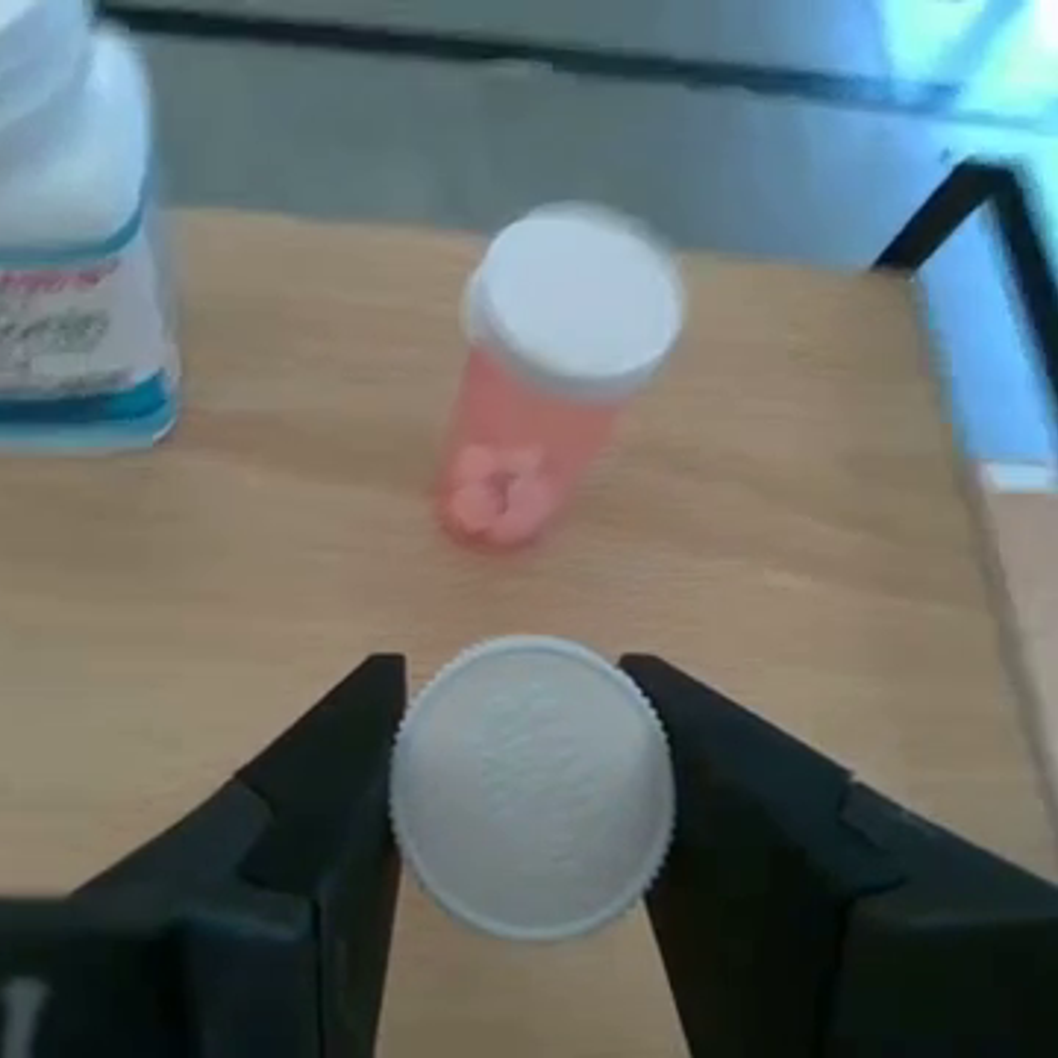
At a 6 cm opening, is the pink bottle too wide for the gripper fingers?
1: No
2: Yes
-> 1
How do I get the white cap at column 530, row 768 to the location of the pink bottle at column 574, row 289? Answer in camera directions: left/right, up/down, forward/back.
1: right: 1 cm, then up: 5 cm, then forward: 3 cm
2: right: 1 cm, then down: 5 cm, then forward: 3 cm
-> 1
